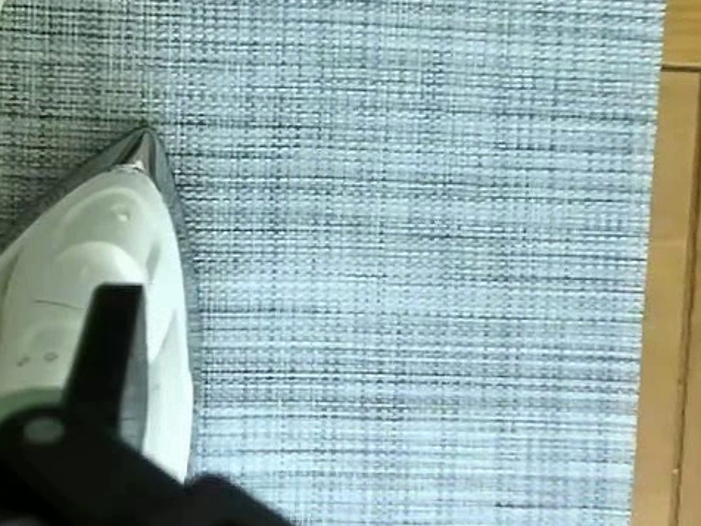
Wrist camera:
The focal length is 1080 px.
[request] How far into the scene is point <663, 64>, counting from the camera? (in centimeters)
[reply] About 42.5 cm from the camera.
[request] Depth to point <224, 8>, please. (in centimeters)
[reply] About 39.0 cm.
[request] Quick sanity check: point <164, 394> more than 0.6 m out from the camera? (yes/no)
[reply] no
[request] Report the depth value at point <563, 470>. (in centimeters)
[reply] 43.9 cm or so.
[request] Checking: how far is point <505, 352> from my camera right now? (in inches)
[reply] 16.9 in from the camera.
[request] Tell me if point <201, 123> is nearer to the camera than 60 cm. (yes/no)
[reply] yes
